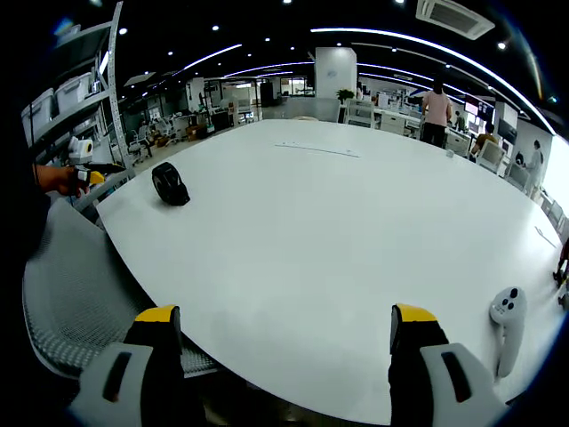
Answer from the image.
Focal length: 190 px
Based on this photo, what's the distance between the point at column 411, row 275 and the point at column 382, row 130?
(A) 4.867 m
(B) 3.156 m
(B)
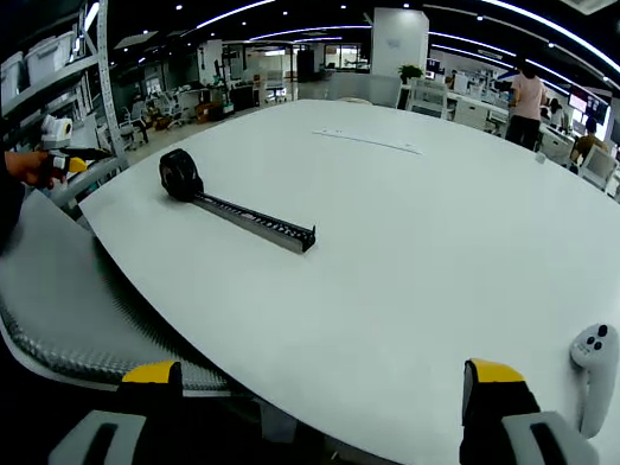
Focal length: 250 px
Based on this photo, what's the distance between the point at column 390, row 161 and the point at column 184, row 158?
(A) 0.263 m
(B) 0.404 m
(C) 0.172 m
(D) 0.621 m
(B)
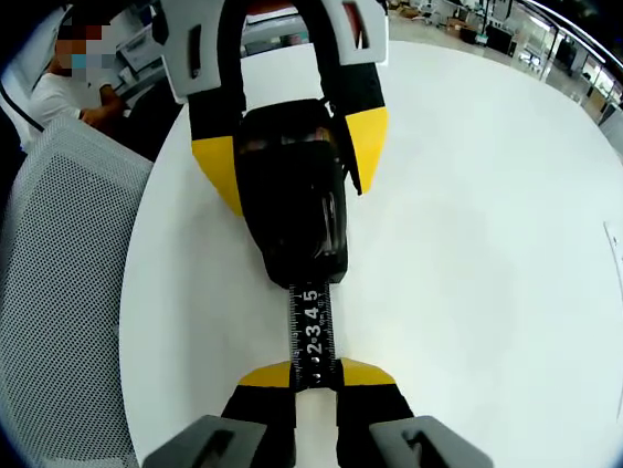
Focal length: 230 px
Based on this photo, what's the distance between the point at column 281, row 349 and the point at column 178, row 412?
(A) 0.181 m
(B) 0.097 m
(B)
